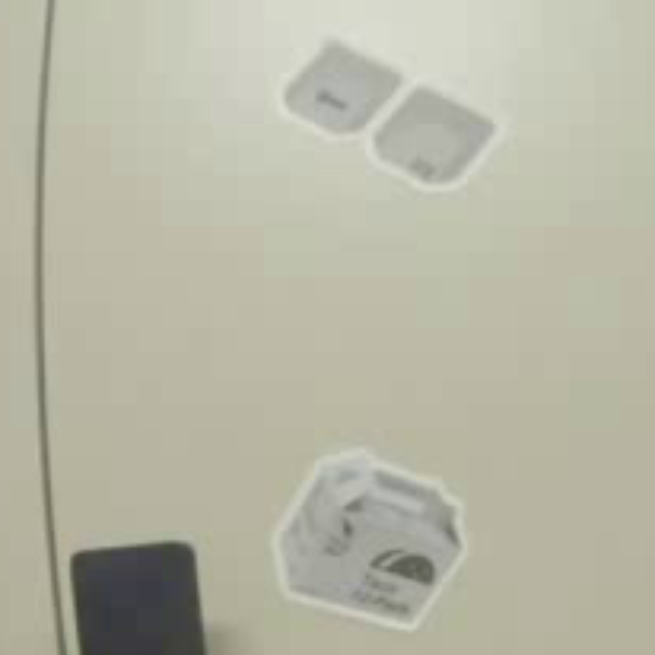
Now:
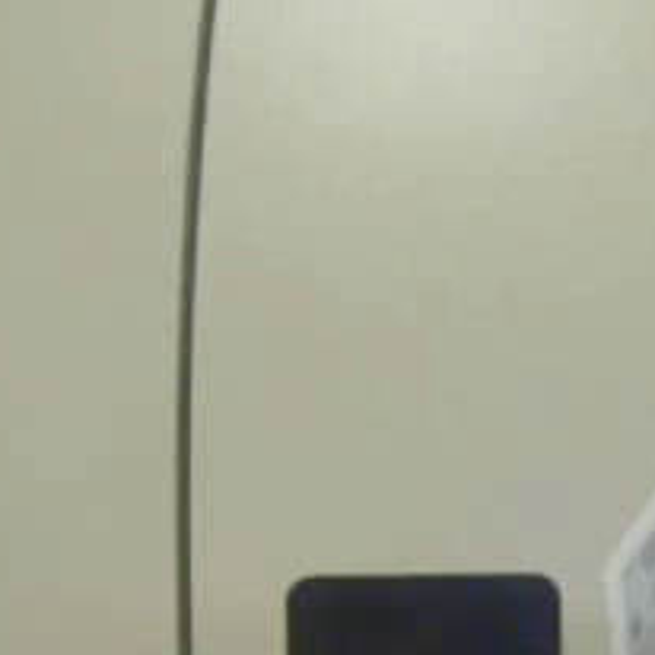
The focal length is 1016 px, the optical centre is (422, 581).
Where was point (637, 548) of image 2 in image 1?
[288, 524]
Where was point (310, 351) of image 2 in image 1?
[105, 429]
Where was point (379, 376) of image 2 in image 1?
[142, 440]
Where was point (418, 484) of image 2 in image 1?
[167, 498]
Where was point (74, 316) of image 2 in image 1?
out of view
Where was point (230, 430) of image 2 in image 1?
[67, 477]
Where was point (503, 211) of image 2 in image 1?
[203, 337]
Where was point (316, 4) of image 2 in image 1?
[95, 213]
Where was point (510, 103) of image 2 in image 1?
[205, 268]
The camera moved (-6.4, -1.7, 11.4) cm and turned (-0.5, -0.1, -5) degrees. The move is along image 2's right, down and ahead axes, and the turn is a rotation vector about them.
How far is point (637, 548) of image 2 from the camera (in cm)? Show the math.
Match in image 1: (288, 524)
Lens distortion: too large to triangulate
Estimated depth ≈ 14.7 cm
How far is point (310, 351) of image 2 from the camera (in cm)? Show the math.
Match in image 1: (105, 429)
Lens distortion: too large to triangulate
Estimated depth ≈ 15.0 cm
